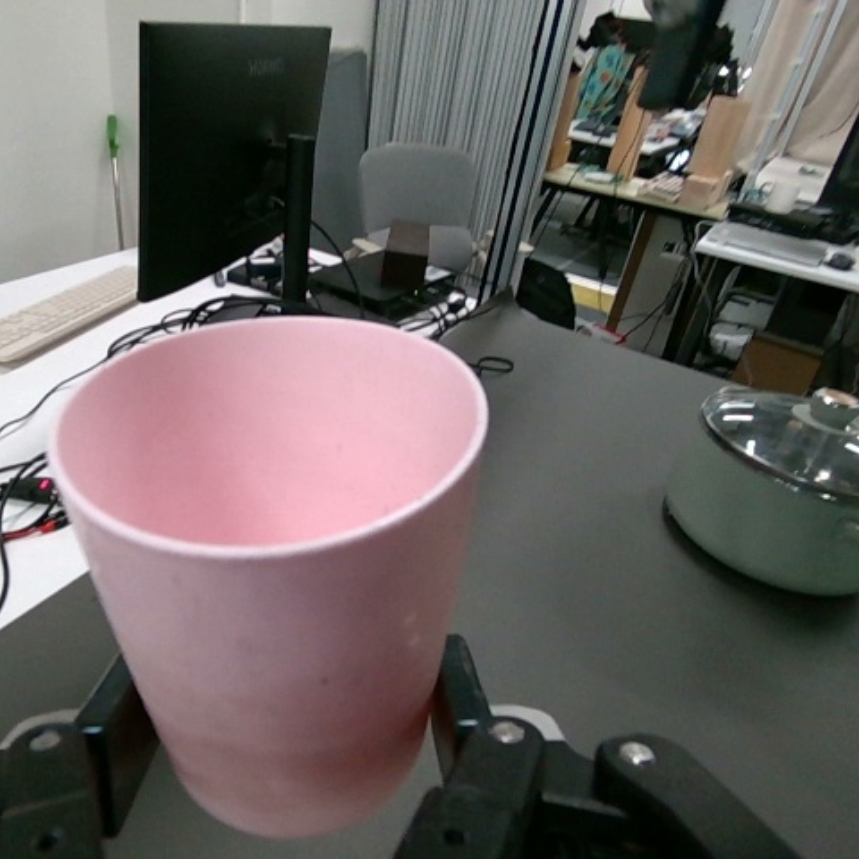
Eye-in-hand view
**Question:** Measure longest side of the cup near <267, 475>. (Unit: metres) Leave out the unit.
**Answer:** 0.096

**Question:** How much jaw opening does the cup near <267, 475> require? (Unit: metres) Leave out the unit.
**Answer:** 0.058

